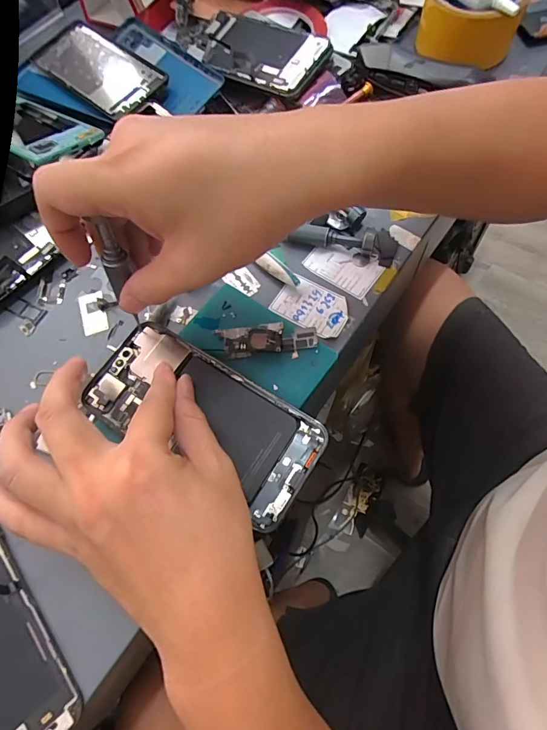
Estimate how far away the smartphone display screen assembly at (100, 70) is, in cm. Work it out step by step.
Edge pixels: (53, 38), (146, 102)
True size across the view ≈ 11.8 cm
Apparent size = √((146 - 53)² + (102 - 38)²) = 113 px
Focal length ≈ 410 px
Depth = focal length × true size / apparent size = 410 × 11.8 / 113 = 42.8 cm
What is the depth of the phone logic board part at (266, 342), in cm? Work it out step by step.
Edge pixels: (218, 338), (317, 334)
True size across the view ≈ 7.0 cm
Apparent size = √((317 - 218)² + (338 - 334)²) = 99 px
Depth = focal length × true size / apparent size = 410 × 7.0 / 99 = 29.0 cm
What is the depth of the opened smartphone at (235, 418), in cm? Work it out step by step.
Edge pixels: (106, 361), (302, 487)
True size across the view ≈ 15.6 cm
Apparent size = √((302 - 106)² + (487 - 361)²) = 233 px
Depth = focal length × true size / apparent size = 410 × 15.6 / 233 = 27.5 cm
